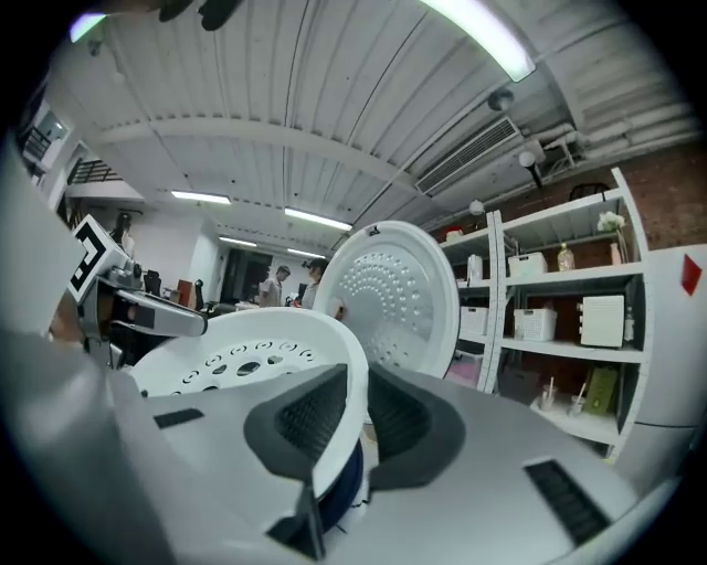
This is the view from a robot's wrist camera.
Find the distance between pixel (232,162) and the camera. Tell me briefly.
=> Depth: 1.78m.
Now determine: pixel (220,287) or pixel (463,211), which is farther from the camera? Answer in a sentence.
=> Pixel (220,287) is more distant.
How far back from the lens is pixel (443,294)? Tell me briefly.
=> 0.14m or so.
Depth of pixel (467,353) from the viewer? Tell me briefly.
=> Estimated at 1.03m.
